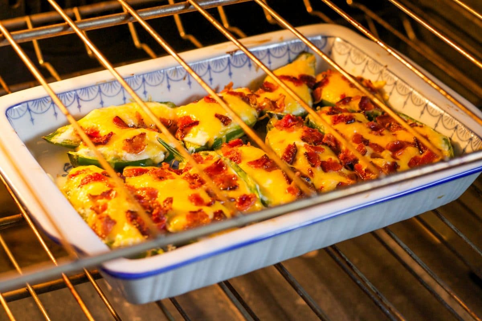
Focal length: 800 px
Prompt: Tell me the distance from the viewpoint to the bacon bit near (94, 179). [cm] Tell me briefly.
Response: The camera is 42.9 cm from the bacon bit near (94, 179).

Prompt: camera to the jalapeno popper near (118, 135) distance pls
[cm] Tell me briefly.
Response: Maybe 46.1 cm.

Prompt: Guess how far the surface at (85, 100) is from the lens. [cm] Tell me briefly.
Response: 48.2 cm, roughly.

